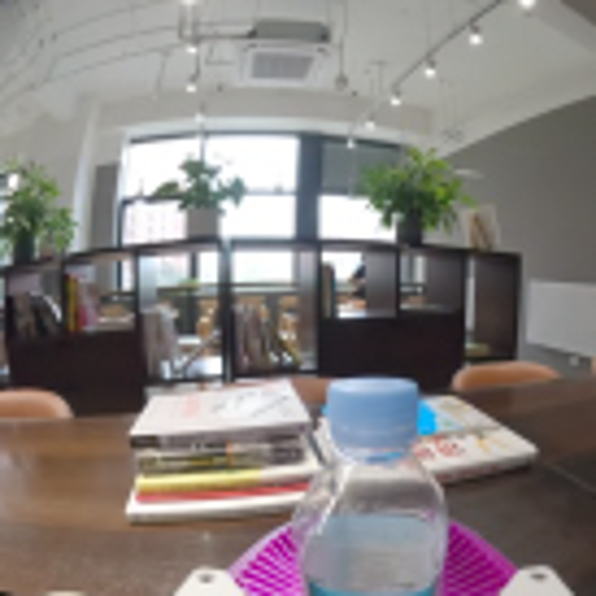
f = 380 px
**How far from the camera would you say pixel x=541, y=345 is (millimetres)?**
3650 millimetres

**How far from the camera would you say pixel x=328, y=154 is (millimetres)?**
6197 millimetres

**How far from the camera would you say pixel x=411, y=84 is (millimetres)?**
4808 millimetres

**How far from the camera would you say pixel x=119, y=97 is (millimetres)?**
4942 millimetres

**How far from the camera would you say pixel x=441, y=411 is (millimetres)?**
595 millimetres

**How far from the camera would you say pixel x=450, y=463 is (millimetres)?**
420 millimetres

